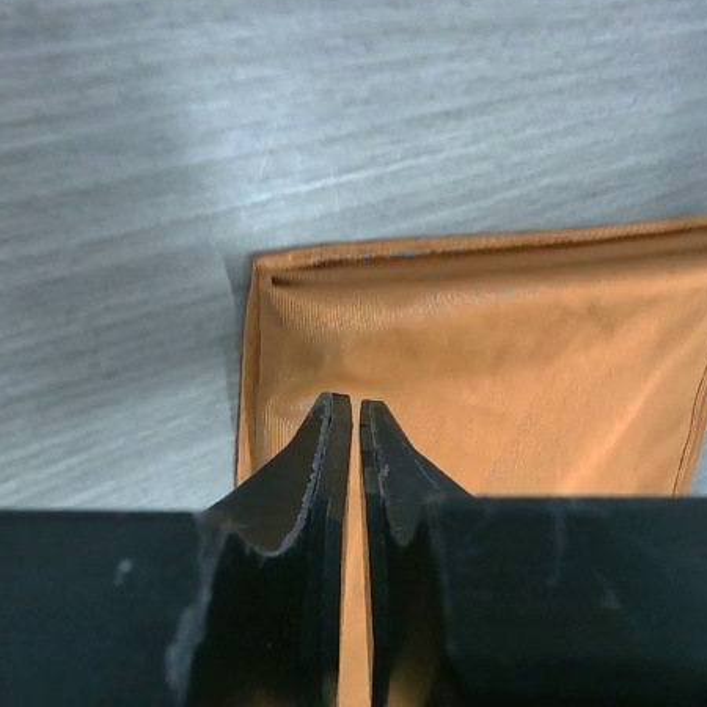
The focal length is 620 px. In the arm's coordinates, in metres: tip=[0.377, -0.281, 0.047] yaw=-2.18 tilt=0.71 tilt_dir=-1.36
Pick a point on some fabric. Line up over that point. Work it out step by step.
Fabric: at (544, 362)
Where the gripper would land: (303, 368)
Offset right in the picture ≈ 0.096 m
Offset up in the picture ≈ -0.019 m
Picture right, in the arm's axes = (cos(yaw), sin(yaw)) = (cos(-2.18), sin(-2.18)) = (-0.572, -0.820)
Picture up, in the arm's axes = (-sin(yaw), cos(yaw)) = (0.820, -0.572)
Move = offset right × picture right + offset up × picture up = 0.096 × (-0.572, -0.820) + (-0.019) × (0.820, -0.572) = (-0.070, -0.068) m
Target = tip + move = (0.377, -0.281) + (-0.070, -0.068) = (0.307, -0.349) m
Length of the move = √((-0.070)² + (-0.068)²) = 0.098 m
Lined up to begin with (within 0.02 m)? 0.098 ≥ 0.02, so no
